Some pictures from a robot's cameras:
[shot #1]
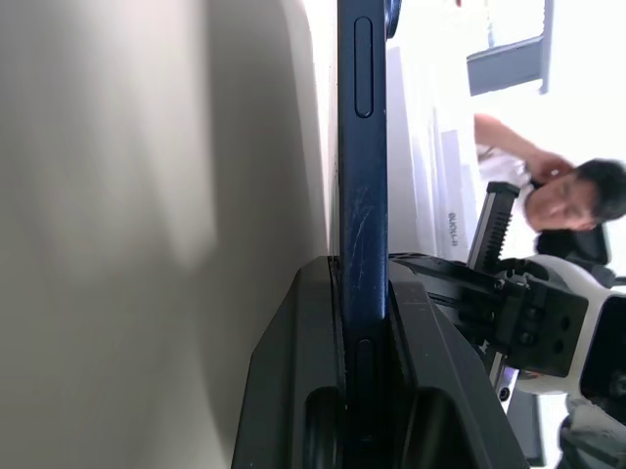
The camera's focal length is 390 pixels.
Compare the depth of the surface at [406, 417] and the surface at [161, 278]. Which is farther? The surface at [161, 278].
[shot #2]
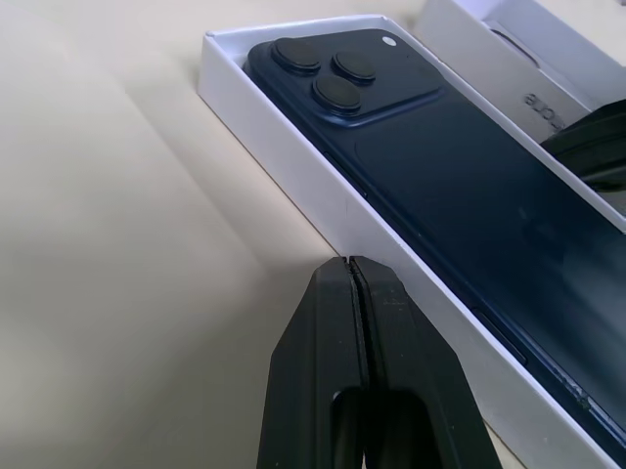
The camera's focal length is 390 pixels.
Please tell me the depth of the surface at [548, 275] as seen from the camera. 9.8 cm.
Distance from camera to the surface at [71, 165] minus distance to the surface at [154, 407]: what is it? 2.1 cm.
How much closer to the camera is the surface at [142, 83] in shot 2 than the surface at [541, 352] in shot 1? 3.9 cm.
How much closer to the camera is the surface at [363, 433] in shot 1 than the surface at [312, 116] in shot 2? 4.0 cm.
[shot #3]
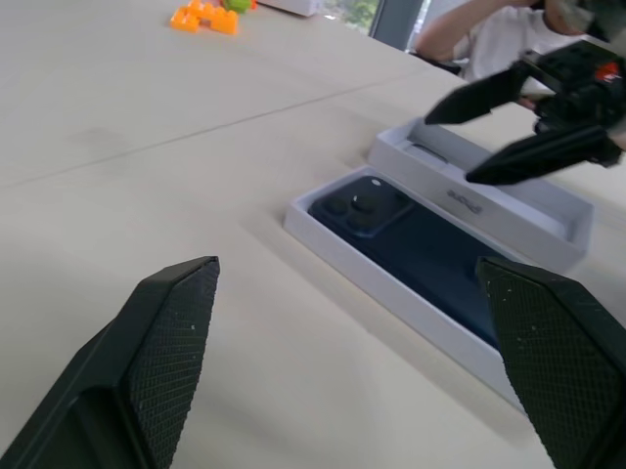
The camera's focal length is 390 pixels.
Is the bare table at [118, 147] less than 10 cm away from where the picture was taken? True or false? False.
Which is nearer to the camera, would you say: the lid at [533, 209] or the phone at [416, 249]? The phone.
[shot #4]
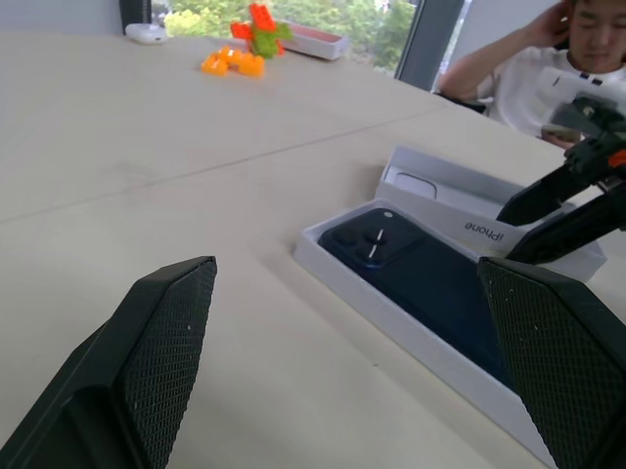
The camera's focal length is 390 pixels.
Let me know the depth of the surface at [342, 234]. 22.7 cm.
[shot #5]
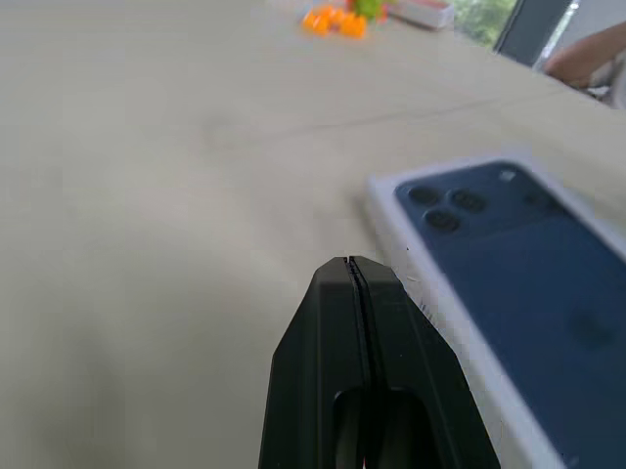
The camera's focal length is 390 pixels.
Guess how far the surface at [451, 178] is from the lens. 18.7 cm.
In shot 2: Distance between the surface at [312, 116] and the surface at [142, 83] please 5.8 cm.
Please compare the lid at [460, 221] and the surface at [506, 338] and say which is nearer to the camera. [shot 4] The surface at [506, 338].
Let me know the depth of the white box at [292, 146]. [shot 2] 10.2 cm.
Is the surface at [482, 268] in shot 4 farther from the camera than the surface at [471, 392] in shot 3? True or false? False.
